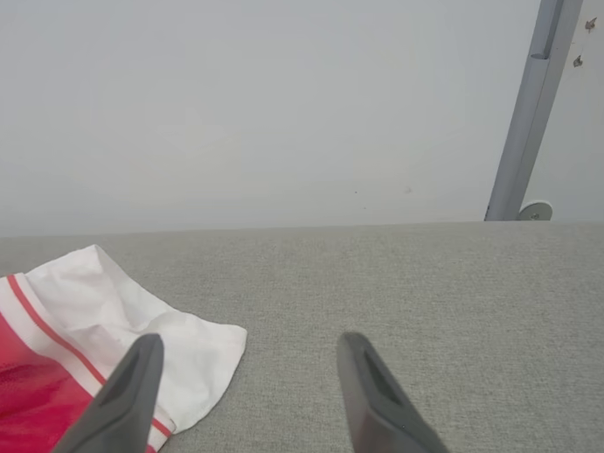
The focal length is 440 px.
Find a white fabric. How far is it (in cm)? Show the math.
Pixel: (99, 310)
Endpoints: (57, 259), (223, 392)
Apparent size = √((223 - 57)² + (392 - 259)²) = 213 px
True size ≈ 12.5 cm
Distance from the camera = focal length × true size / apparent size = 440 × 12.5 / 213 = 25.8 cm
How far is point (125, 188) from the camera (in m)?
0.597
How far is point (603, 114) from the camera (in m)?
0.547
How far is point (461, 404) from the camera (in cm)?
25.0
